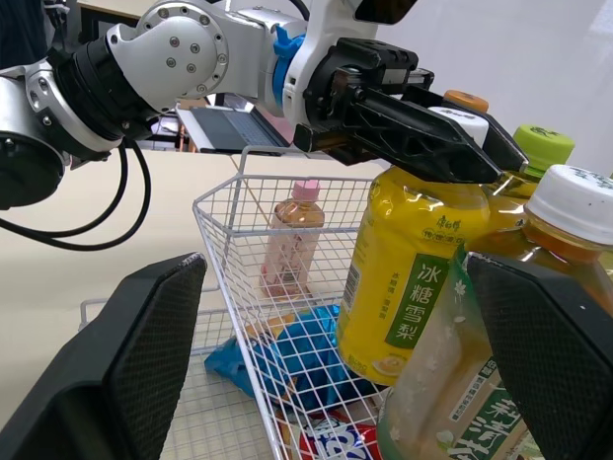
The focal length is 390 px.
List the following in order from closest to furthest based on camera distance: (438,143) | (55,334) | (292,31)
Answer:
1. (438,143)
2. (292,31)
3. (55,334)

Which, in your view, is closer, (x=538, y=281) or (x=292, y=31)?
(x=538, y=281)

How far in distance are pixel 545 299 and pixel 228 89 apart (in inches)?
8.74

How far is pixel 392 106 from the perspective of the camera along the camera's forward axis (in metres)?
0.17

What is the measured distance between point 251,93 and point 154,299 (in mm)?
201

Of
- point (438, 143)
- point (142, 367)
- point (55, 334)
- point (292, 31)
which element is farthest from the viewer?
point (55, 334)

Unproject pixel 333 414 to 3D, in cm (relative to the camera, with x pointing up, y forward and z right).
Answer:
(-13.6, 28.4, 2.0)

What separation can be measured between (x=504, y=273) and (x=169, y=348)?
7.3 centimetres

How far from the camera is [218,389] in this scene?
1.135ft

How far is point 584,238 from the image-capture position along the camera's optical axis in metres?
0.12

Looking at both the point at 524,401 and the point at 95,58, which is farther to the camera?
the point at 95,58

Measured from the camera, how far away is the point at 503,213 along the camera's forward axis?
17.9 cm

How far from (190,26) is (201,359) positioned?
285mm

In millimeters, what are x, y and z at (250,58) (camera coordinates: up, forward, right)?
(104, 234, -34)

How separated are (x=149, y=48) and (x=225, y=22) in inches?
1.84

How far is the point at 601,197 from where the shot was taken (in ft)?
0.37

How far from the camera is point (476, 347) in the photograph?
0.14 m

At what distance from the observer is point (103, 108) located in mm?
236

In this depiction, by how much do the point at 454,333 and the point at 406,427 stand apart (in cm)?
6.7

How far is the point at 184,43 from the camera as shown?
0.726 feet

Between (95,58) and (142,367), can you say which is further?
(95,58)

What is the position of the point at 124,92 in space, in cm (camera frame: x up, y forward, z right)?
(8.4, 23.4, -11.1)

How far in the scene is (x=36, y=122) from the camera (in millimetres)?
231
